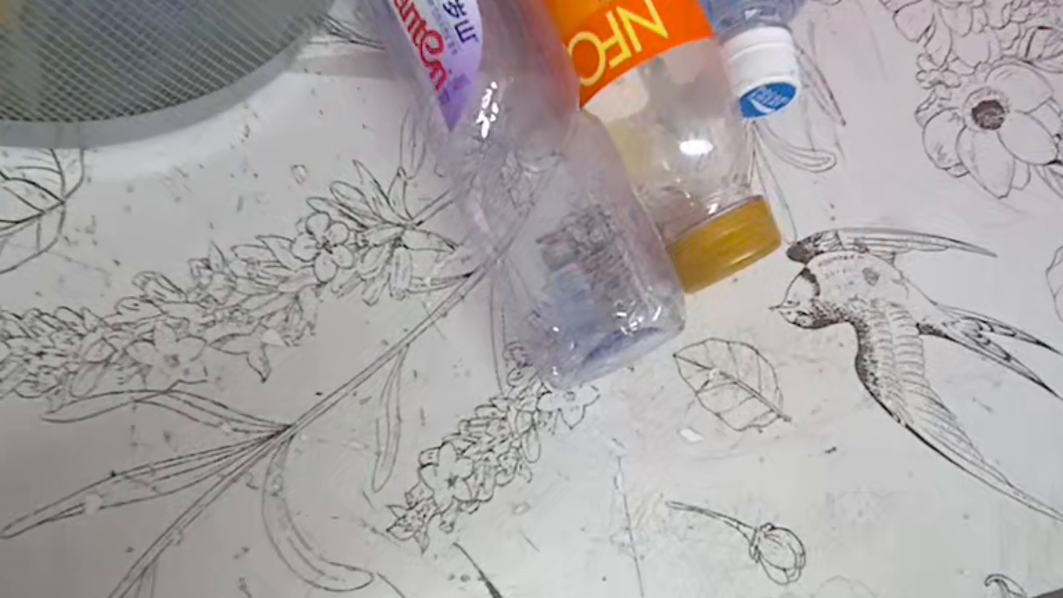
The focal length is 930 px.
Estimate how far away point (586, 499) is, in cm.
31.8
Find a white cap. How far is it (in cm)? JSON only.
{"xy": [764, 62], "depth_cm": 35.5}
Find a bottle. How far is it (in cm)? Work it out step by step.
Location: (561, 229)
Edges: (441, 148), (571, 86)
Span in the image = √((571 - 441)² + (148 - 86)²) = 144 px
True span ≈ 4.9 cm
Distance from the camera = focal length · true span / span in the image = 930 · 4.9 / 144 = 31.6 cm
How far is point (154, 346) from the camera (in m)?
0.290
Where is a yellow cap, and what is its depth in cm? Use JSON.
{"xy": [737, 236], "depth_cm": 32.7}
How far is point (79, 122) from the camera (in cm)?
29.0
